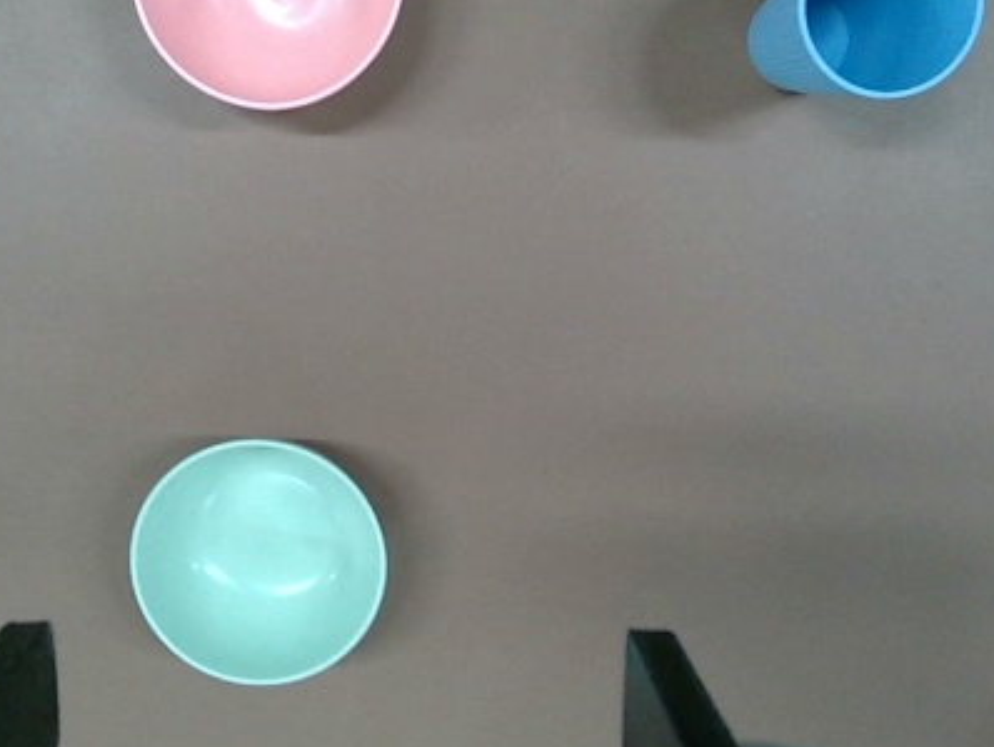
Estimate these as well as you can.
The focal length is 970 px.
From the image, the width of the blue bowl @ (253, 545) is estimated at 13.8 centimeters.
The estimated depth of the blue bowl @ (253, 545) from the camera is 55.0 centimeters.
